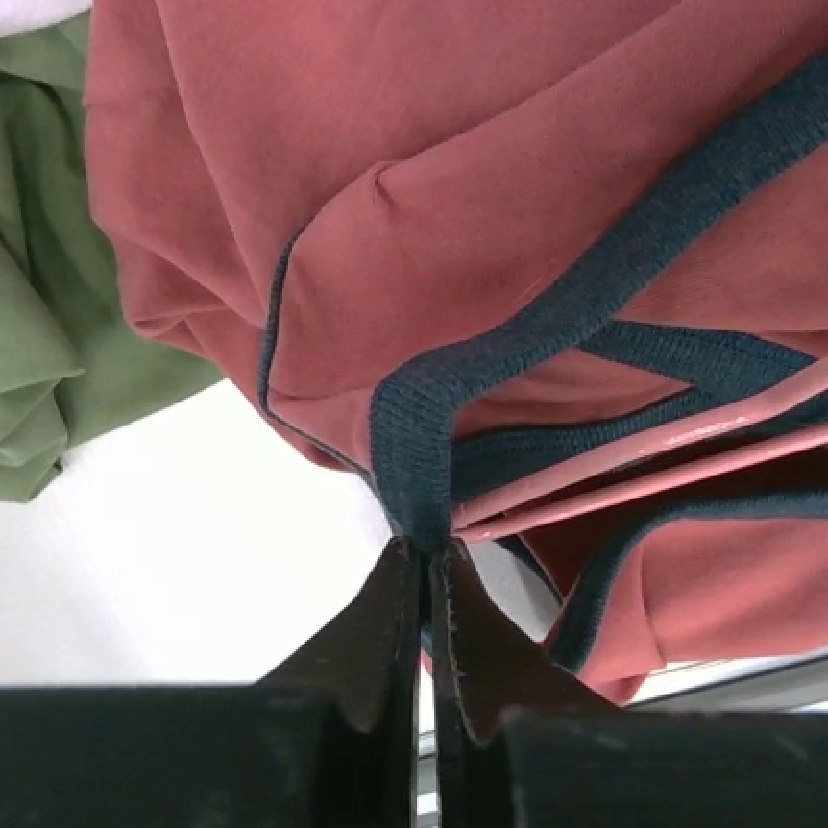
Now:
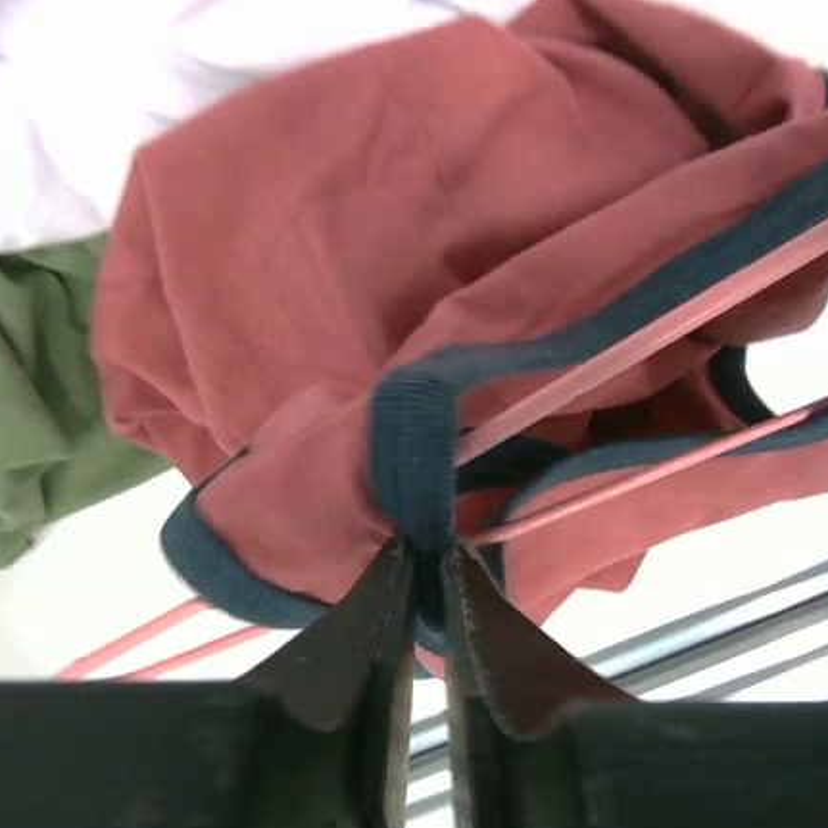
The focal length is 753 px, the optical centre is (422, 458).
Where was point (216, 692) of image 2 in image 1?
on the gripper
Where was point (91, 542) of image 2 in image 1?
[135, 466]
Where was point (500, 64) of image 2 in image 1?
out of view
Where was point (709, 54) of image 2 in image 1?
out of view
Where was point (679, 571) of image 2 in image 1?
out of view
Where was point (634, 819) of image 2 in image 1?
on the gripper
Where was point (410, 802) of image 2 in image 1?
hidden
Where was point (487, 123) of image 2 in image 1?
out of view
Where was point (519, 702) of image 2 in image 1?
on the gripper
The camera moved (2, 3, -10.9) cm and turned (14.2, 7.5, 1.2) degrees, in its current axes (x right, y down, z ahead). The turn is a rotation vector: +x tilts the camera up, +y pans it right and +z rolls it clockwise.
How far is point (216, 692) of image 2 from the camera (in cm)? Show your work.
In image 1: it moves with the camera, so can't triangulate
Depth ≈ 3.9 cm
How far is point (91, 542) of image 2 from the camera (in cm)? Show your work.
In image 1: (135, 466)
Lens distortion: small
Without the rotation = (135, 466) rotated by (-14.2, -7.5, -1.2) degrees = (4, 672)
Disparity in y = 672 - 542 = 130 px
Pixels from centre = 672 - 458 = 214 px
Depth = (focal length * move down - pixels from centre * move ahead) / disparity = (753 * 3 - 214 * (-10.9)) / 130 = (2259 - (-2332.6)) / 130 = 4591.6 / 130 = 35.3 cm
